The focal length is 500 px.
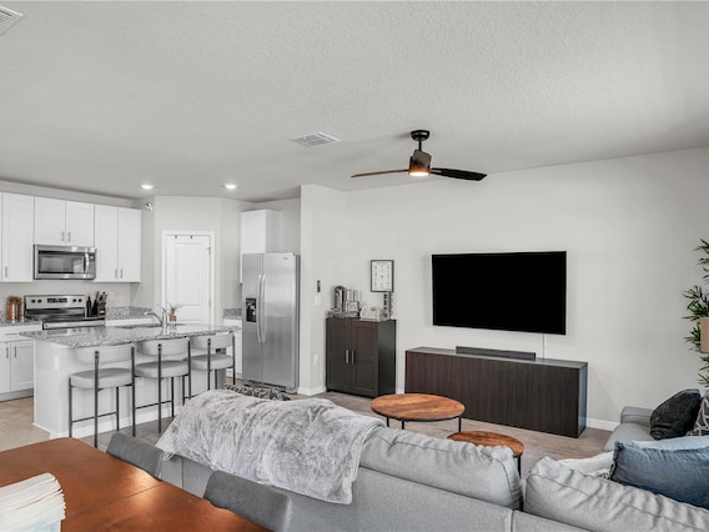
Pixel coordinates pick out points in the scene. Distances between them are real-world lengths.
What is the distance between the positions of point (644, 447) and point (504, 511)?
0.63 metres

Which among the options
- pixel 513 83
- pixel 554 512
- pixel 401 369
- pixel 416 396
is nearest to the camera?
pixel 554 512

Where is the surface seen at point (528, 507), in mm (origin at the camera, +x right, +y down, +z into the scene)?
(586, 814, 1699)

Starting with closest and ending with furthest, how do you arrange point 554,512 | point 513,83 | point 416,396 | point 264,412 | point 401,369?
1. point 554,512
2. point 264,412
3. point 513,83
4. point 416,396
5. point 401,369

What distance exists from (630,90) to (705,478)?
92.6 inches

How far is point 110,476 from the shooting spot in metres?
1.78

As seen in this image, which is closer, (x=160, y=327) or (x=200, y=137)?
(x=200, y=137)

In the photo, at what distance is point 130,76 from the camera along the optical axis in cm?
283

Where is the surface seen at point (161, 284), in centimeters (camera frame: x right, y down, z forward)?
(-273, 26, 696)

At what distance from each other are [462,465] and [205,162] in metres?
4.12

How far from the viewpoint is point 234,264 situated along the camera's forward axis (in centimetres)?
735

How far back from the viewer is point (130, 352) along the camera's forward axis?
4.42 metres

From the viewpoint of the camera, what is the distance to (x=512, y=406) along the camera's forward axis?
494cm

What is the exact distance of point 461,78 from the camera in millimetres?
2915

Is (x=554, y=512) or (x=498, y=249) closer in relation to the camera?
(x=554, y=512)

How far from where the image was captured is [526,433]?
4.73m

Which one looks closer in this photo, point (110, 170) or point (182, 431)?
point (182, 431)

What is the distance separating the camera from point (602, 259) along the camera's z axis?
494cm

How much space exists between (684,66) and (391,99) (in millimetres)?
1631

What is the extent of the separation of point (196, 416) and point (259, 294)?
13.4 feet

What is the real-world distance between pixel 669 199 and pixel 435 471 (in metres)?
4.02

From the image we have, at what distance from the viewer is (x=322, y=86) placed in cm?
302

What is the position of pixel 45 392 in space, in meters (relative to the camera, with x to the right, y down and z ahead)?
(-2.83, 1.16, 4.48)
